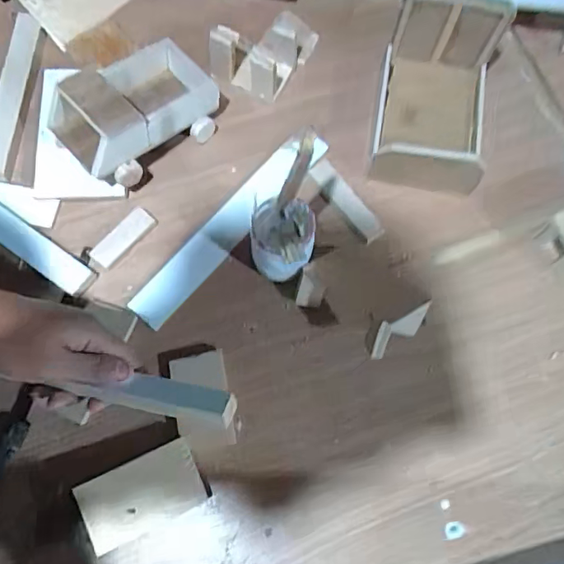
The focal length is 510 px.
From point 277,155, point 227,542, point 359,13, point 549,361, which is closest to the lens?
point 227,542

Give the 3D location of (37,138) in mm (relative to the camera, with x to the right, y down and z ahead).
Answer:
(-279, -163, 581)

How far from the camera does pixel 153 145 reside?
22.21 inches

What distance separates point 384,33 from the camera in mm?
645

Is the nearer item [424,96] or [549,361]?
[549,361]

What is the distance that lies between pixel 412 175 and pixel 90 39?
42.3 centimetres

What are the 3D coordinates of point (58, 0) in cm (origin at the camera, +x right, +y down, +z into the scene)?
(-28.0, -35.2, 64.0)

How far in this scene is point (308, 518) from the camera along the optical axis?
497mm

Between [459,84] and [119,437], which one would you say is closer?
[119,437]

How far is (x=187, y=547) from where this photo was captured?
1.590 ft

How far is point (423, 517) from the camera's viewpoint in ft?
1.640

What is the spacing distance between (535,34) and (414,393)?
49.2cm

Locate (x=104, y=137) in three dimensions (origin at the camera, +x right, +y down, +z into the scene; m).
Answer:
(-0.180, -0.147, 0.518)

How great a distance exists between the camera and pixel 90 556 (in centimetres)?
47.3

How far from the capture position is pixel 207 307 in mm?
561

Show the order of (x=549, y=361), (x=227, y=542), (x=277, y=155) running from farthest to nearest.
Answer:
(x=277, y=155) > (x=549, y=361) > (x=227, y=542)

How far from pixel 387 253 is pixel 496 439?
0.733ft

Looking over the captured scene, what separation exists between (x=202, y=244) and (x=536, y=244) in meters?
0.373

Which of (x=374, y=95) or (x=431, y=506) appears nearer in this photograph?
(x=431, y=506)

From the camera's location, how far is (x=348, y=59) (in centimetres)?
64.7

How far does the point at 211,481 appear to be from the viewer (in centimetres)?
50.5

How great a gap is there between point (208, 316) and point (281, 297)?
82 millimetres

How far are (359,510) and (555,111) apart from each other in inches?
20.93
